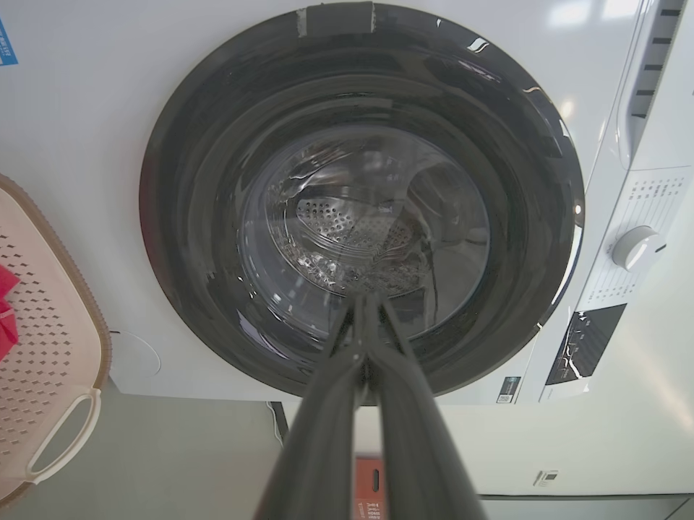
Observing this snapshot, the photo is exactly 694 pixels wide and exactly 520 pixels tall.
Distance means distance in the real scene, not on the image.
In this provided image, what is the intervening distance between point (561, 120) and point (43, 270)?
598 millimetres

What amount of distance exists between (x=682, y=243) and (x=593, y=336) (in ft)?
0.58

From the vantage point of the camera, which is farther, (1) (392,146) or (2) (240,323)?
(2) (240,323)

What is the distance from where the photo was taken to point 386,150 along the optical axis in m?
0.40

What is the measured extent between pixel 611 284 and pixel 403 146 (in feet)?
1.14

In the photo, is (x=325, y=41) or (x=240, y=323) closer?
(x=325, y=41)

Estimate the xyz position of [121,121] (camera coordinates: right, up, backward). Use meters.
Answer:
(-0.247, 0.152, -0.406)

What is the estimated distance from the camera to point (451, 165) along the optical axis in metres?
0.38

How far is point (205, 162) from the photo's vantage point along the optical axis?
390mm

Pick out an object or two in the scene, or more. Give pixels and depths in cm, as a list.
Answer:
- laundry basket [45,347]: 46.5 cm

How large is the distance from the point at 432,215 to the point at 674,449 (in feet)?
3.00

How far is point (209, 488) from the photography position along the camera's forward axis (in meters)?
1.01

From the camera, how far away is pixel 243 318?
0.49 meters

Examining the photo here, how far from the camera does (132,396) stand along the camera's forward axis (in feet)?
2.43

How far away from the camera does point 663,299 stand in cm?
50.3

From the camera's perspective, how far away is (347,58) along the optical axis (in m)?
0.33

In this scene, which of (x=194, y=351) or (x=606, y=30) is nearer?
(x=606, y=30)

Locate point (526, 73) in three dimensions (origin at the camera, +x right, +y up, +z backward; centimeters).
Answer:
(16.6, 17.3, -32.1)
